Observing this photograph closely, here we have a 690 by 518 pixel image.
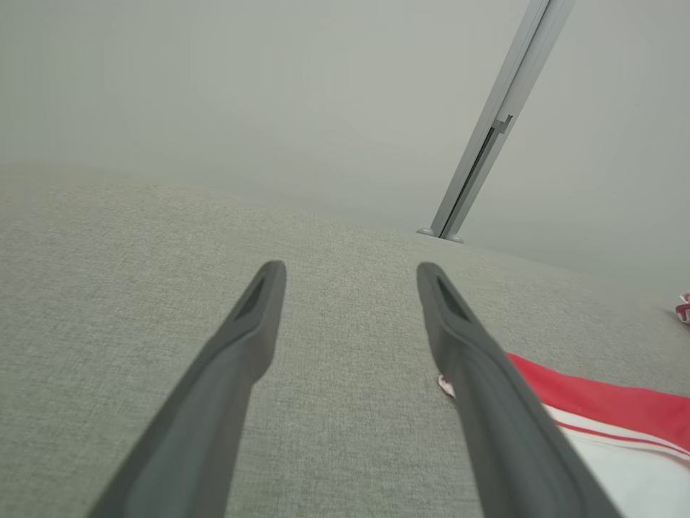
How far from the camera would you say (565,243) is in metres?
0.775

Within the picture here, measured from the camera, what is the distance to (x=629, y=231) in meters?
0.752

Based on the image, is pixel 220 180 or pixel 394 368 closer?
pixel 394 368

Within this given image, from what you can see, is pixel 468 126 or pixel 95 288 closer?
pixel 95 288

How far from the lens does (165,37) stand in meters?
0.579

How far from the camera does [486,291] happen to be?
0.351 m

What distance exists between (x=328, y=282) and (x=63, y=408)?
18.4 cm

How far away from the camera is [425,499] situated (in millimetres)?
178

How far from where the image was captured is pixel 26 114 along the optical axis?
2.154ft

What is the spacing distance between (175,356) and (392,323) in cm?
15.1

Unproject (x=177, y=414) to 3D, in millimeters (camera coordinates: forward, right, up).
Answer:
(61, -28, -27)

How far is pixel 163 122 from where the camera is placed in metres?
0.656

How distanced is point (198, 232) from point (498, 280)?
1.011 feet

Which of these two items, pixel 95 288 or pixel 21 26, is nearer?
pixel 95 288

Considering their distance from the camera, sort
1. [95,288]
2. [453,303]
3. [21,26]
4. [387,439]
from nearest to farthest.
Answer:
[453,303] → [387,439] → [95,288] → [21,26]

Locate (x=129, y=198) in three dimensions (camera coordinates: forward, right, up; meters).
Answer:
(0.355, -0.214, 0.060)

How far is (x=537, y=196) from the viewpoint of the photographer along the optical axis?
0.715 meters

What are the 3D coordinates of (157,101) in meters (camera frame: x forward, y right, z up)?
(0.636, -0.340, 0.284)

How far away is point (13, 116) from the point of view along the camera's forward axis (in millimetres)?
660

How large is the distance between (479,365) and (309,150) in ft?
2.148

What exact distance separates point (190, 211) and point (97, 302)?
0.144 meters

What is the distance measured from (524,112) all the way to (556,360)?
51.9cm

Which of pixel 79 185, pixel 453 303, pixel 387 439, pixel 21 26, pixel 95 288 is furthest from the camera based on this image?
pixel 21 26
